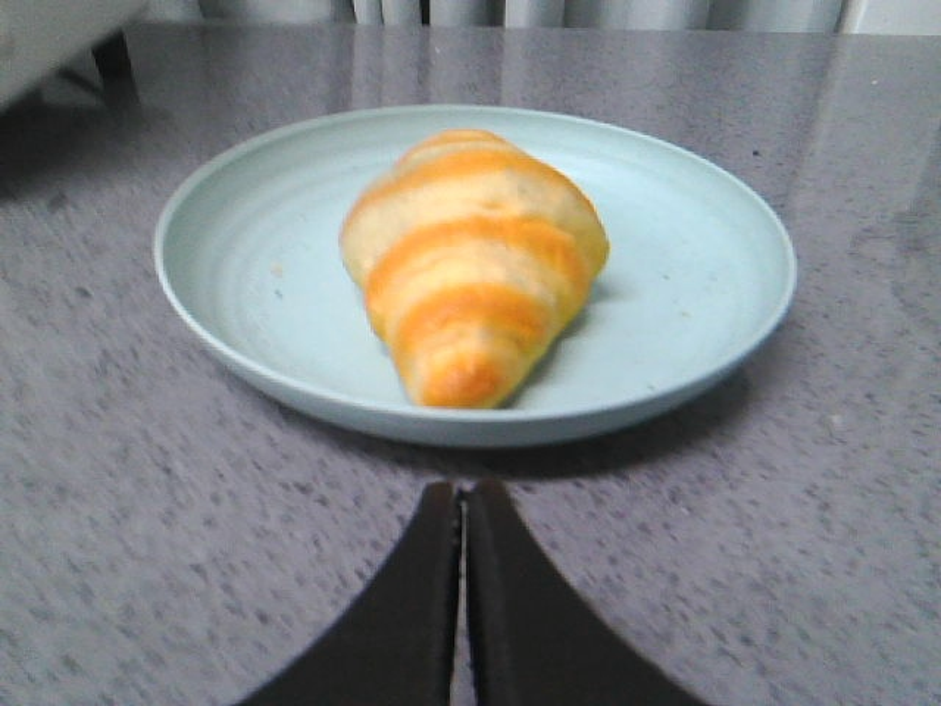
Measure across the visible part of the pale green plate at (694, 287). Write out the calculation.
True size: about 18.1 cm
Edges: (159, 276), (794, 276)
Size in the image = 794 - 159 = 635 px
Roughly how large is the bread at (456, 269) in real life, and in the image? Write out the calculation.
True size: about 7.3 cm
Edges: (390, 351), (543, 163)
Size in the image = sqrt((543 - 390)^2 + (351 - 163)^2) = 242 px
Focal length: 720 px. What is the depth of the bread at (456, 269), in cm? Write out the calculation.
Distance from the camera = focal length * true size / size in the image = 720 * 7.3 / 242 = 21.7 cm
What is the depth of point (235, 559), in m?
0.162
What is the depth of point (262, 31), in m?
0.518
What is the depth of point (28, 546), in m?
0.163
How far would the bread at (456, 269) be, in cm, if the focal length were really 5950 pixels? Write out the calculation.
Distance from the camera = focal length * true size / size in the image = 5950 * 7.3 / 242 = 179.5 cm
